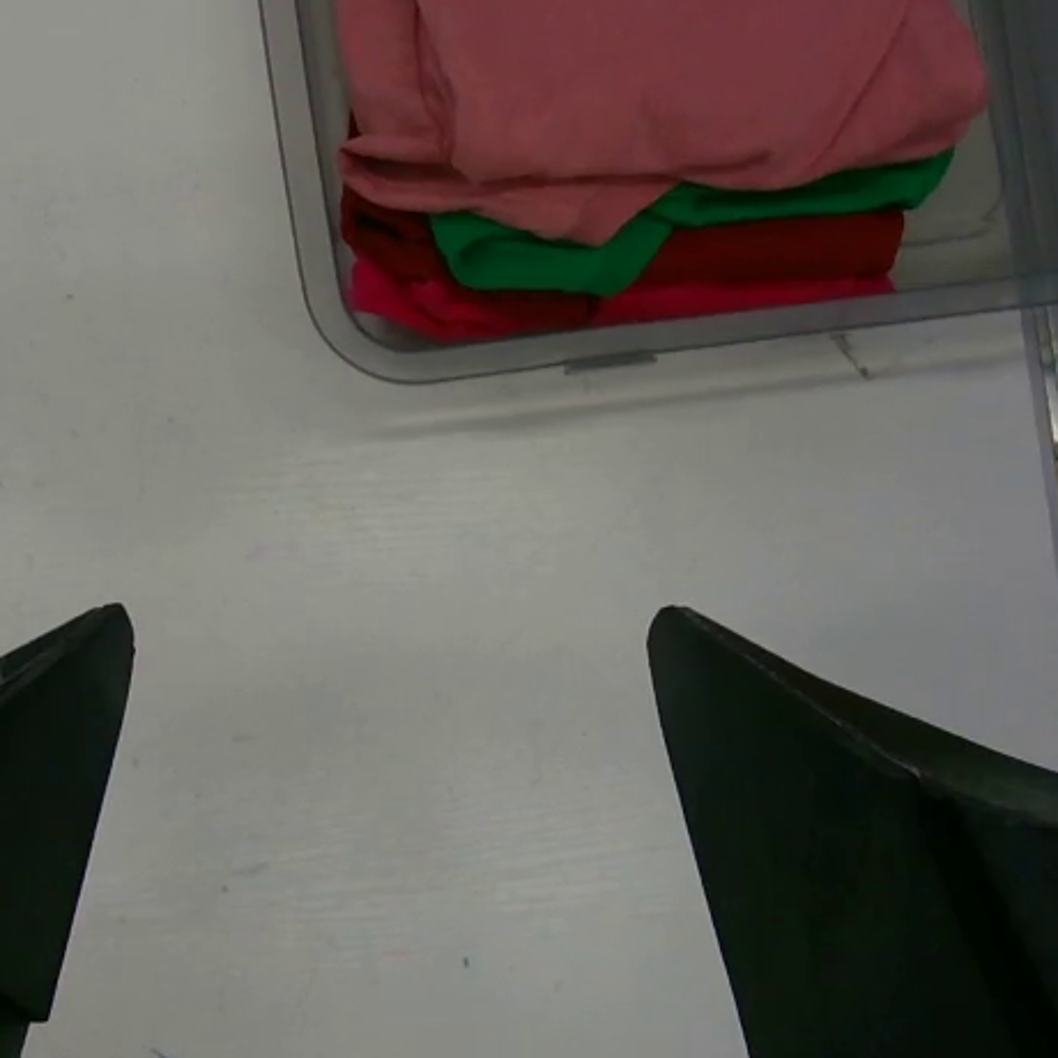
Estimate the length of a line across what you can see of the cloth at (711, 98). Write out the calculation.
Real span ~ 24.8 cm
Edges: (353, 98), (985, 98)
Span in the image = 985 - 353 = 632 px
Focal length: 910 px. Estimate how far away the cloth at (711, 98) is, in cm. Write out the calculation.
Depth = focal length * real span / span in the image = 910 * 24.8 / 632 = 35.7 cm
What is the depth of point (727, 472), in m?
0.429
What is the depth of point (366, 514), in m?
0.416
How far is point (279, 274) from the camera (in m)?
0.421
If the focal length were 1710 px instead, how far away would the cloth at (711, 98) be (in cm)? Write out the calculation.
Depth = focal length * real span / span in the image = 1710 * 24.8 / 632 = 67.1 cm
